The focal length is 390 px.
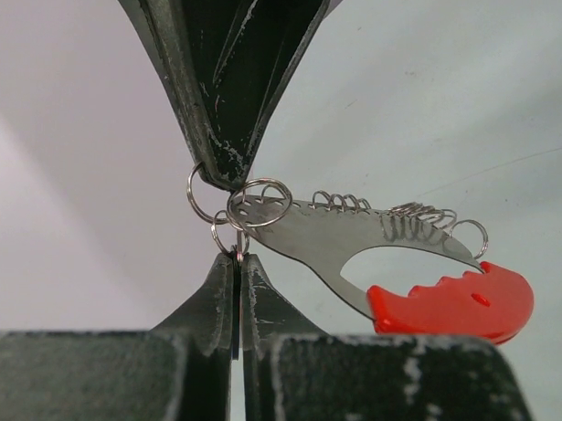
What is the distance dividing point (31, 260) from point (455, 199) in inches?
24.54

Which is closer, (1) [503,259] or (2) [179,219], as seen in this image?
(1) [503,259]

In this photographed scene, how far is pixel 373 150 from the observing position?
544 mm

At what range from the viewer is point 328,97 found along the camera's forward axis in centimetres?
68.2

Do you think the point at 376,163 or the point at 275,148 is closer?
the point at 376,163

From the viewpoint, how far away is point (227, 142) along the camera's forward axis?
0.447ft

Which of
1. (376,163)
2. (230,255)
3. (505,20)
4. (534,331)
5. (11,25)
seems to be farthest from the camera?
(11,25)

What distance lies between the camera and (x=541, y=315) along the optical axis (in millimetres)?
320

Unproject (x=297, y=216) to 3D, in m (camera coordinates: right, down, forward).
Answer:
(0.006, 0.002, 0.155)

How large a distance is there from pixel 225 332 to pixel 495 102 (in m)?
0.418

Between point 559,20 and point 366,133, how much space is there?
0.240 m

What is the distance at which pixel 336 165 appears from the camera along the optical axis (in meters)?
0.606

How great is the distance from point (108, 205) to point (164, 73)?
62.3 cm

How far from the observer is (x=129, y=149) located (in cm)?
73.6

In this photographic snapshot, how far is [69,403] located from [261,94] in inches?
4.98

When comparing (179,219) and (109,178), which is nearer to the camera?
(109,178)

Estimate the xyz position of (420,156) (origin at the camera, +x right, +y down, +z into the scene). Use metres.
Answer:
(0.160, -0.062, 0.470)

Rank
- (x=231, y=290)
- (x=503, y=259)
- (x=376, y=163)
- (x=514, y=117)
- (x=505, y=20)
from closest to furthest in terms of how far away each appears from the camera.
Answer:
(x=231, y=290)
(x=503, y=259)
(x=514, y=117)
(x=505, y=20)
(x=376, y=163)

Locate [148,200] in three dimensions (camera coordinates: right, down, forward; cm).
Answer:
(-25.5, -1.9, 73.4)

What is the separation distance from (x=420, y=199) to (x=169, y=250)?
1.549 feet

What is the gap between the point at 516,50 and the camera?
0.403m

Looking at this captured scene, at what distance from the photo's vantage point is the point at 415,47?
52.9 centimetres

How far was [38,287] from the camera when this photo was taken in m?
0.604
